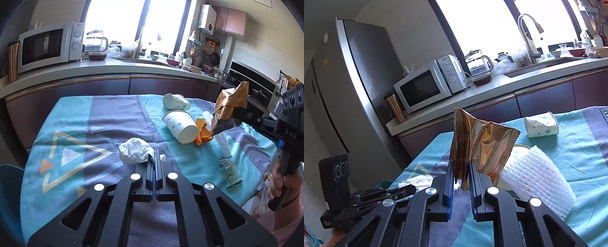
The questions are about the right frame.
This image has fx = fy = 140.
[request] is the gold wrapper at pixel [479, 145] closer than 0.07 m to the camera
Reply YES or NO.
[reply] NO
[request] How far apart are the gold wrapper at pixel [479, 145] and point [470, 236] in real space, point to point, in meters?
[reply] The distance is about 0.155 m.
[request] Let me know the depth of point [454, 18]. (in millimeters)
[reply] I'd estimate 1063 mm.
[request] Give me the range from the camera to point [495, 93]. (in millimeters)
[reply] Close to 622 mm.
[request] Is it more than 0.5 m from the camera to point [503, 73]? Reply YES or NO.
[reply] YES
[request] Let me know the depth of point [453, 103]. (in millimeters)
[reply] Roughly 682 mm from the viewpoint.
